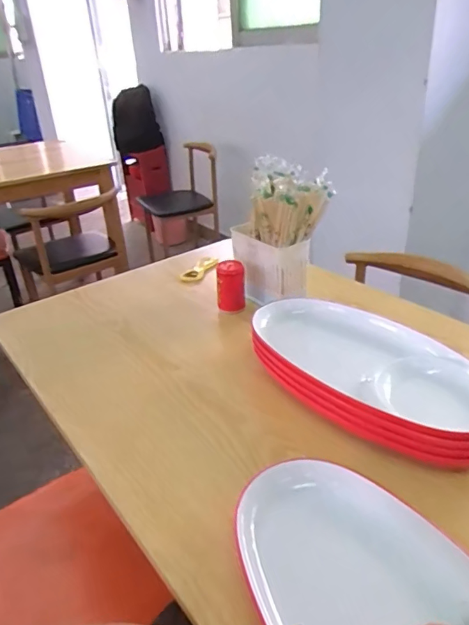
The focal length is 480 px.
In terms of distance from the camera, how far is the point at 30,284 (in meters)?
1.907

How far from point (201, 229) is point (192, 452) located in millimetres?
2126

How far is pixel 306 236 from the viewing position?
79.2 cm

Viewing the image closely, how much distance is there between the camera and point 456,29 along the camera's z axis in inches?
48.60

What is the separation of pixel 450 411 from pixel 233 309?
0.413 metres

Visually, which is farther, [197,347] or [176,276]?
[176,276]

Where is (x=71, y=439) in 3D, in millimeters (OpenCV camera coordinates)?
(-202, 158, 598)

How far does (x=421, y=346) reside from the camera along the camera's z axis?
60.0 centimetres

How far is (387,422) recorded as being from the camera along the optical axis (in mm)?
518

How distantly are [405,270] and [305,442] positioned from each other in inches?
28.00

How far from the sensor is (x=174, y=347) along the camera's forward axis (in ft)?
2.509

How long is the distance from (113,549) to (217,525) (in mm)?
402

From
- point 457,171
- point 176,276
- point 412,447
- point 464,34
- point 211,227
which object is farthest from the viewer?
point 211,227

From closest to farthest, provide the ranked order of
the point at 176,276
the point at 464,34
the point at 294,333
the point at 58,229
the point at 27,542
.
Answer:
the point at 294,333 → the point at 27,542 → the point at 176,276 → the point at 464,34 → the point at 58,229

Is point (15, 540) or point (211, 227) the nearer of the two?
point (15, 540)

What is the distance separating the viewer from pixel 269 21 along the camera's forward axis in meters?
2.415

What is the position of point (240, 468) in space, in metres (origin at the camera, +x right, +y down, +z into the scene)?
(0.007, 0.177, 0.547)

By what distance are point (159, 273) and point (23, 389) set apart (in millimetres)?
1001

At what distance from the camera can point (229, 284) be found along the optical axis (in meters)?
0.825

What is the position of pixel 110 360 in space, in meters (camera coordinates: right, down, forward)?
(-0.193, 0.075, 0.751)

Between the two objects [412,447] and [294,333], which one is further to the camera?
[294,333]

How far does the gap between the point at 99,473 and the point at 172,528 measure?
11.2cm

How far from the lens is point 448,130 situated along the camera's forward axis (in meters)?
1.390
